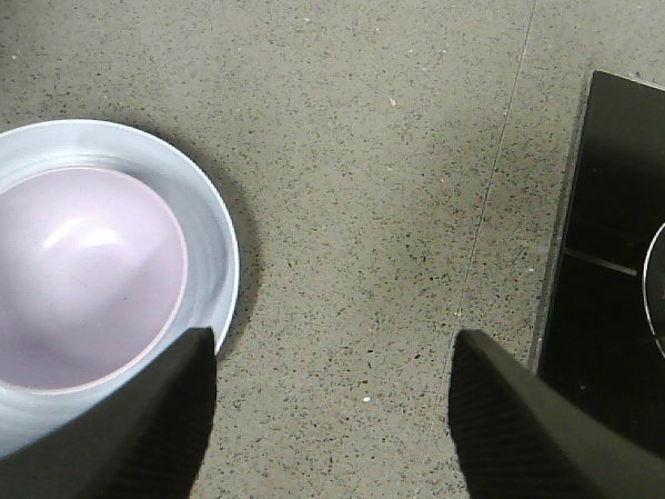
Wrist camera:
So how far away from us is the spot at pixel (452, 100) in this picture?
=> 44.8 cm
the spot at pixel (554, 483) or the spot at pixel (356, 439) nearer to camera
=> the spot at pixel (554, 483)
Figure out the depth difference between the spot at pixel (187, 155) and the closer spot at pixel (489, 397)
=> 31.9 cm
